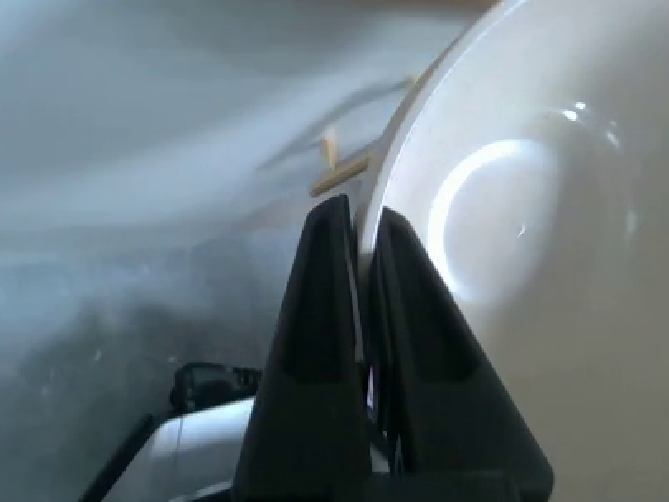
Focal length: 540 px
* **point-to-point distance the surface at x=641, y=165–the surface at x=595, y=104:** 1 inch
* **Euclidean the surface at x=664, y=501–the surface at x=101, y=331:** 29 inches
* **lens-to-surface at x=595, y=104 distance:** 7 inches
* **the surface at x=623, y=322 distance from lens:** 7 inches
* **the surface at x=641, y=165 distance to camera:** 7 inches
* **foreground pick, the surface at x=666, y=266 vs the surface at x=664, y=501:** the surface at x=664, y=501
